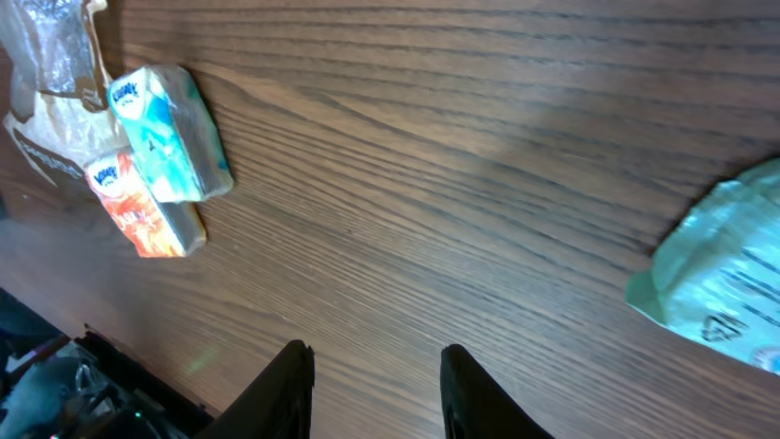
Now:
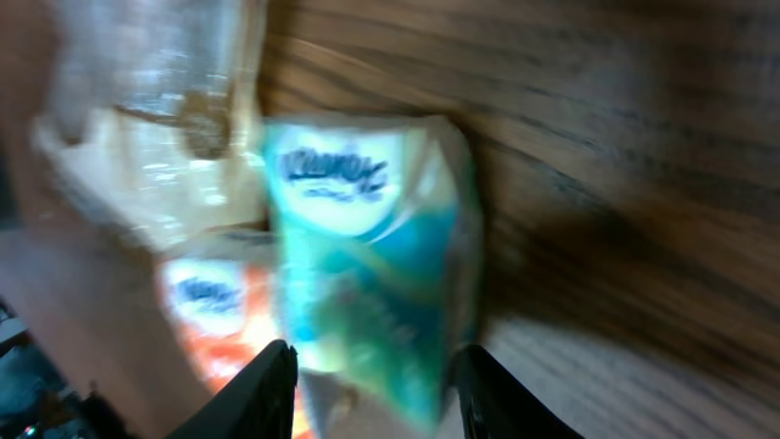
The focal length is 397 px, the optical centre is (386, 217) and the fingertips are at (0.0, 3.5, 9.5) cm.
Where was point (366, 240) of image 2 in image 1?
[143, 116]
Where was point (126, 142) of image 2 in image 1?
[51, 110]
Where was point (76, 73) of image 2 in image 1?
[20, 81]
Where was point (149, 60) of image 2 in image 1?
[55, 65]
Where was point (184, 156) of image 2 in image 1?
[84, 113]
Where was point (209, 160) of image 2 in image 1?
[97, 113]
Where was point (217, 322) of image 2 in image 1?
[113, 190]
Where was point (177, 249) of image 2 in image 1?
[91, 160]
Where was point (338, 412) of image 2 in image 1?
[198, 241]
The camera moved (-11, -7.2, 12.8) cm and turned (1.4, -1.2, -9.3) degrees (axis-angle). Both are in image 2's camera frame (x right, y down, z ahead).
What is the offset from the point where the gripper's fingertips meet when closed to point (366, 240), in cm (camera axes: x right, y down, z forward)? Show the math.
Match in image 1: (143, 116)
Lens distortion: small
Corrected for the turn = (143, 116) rotated by (-1.4, 1.2, 9.3) degrees = (174, 91)
Disparity in x = 174 − 366 = -192 px
Pixels from centre = 174 − 386 = -212 px
Depth = (focal length × move right − pixels from centre × move ahead) ÷ disparity = (397 × (-11) − (-212) × 12.8) ÷ (-192) = (-4367 − (-2713.6)) ÷ (-192) = -1653.4 ÷ (-192) = 8.6 cm
Right of the camera = (x − centre x) × depth ÷ focal length = (366 − 386) × 8.6 ÷ 397 = -0.4 cm
Down from the camera = (y − centre y) × depth ÷ focal length = (240 − 217) × 8.6 ÷ 397 = 0.5 cm
Offset = (right, down, depth) − fingertips = (-0.4, 0.5, 8.6) − (0.0, 3.5, 9.5) = (-0.4, -3.0, -0.9) cm
Would the fingertips close on that exact spot? no
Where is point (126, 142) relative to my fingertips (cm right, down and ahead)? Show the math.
Match in image 1: (51, 110)
Lens distortion: small
Corrected for the turn = (51, 110) rotated by (-1.4, 1.2, 9.3) degrees = (88, 71)
Disparity in y = 71 − 142 = -71 px
Pixels from centre = 71 − 217 = -146 px
Depth = (focal length × move down − pixels from centre × move ahead) ÷ disparity = (397 × (-7.2) − (-146) × 12.8) ÷ (-71) = (-2858.4 − (-1868.8)) ÷ (-71) = -989.6 ÷ (-71) = 13.9 cm
Right of the camera = (x − centre x) × depth ÷ focal length = (126 − 386) × 13.9 ÷ 397 = -9.1 cm
Down from the camera = (y − centre y) × depth ÷ focal length = (142 − 217) × 13.9 ÷ 397 = -2.6 cm
Offset = (right, down, depth) − fingertips = (-9.1, -2.6, 13.9) − (0.0, 3.5, 9.5) = (-9.1, -6.1, 4.4) cm
Would the fingertips close on that exact spot? no
